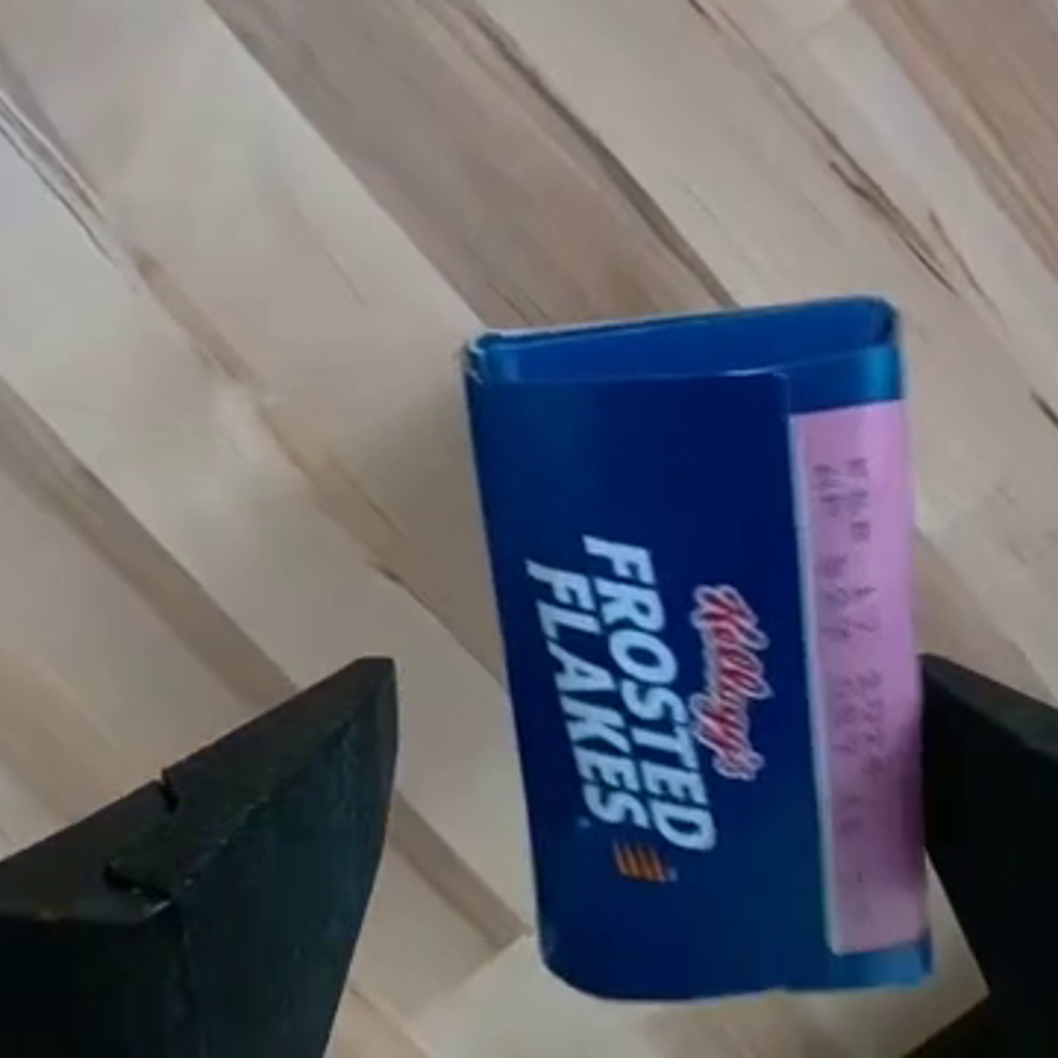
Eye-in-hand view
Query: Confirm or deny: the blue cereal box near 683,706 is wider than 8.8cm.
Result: no
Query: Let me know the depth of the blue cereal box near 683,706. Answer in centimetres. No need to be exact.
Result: about 9cm
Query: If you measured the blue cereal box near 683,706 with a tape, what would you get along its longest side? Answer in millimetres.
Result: about 67mm
